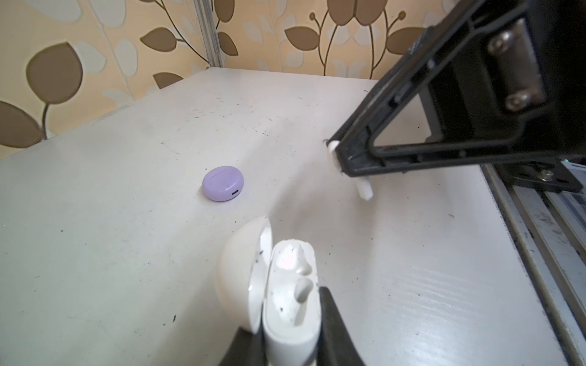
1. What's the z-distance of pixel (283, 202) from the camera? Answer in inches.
~9.5 in
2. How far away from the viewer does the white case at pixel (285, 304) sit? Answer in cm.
~7.1 cm
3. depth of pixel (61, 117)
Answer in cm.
~40.9 cm
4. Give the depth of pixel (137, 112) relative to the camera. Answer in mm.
~451 mm
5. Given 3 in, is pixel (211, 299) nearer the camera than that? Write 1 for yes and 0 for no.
0
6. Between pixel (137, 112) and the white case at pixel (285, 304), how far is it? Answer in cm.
~54.2 cm
